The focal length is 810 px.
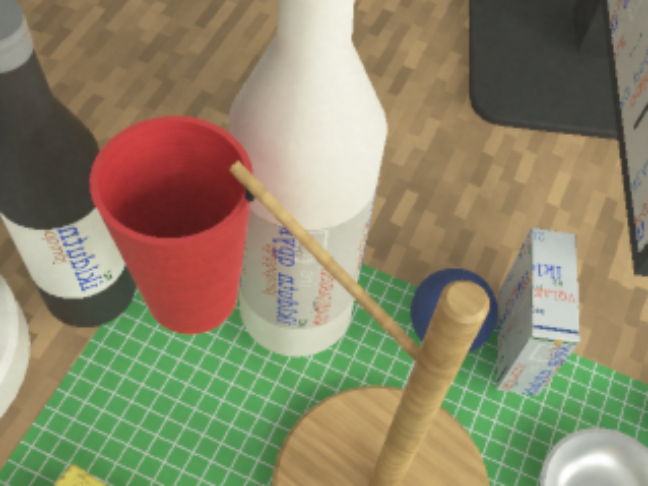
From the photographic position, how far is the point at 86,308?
0.51 m

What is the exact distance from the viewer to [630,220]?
493mm

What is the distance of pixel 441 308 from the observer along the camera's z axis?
0.907 feet

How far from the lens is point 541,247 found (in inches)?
19.19

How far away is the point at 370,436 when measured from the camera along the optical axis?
1.599ft

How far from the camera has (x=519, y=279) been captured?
508 millimetres

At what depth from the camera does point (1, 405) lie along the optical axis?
0.49 metres

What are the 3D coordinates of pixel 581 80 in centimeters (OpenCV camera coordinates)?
(21.3, -13.4, 66.8)

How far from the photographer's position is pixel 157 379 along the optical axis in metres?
0.51

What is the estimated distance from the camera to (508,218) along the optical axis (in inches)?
23.63

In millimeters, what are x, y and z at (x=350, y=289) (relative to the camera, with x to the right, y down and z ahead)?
(11, 19, 323)

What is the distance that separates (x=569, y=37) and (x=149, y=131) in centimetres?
46.4

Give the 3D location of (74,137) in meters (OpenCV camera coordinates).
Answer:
(-0.124, -0.052, 0.413)
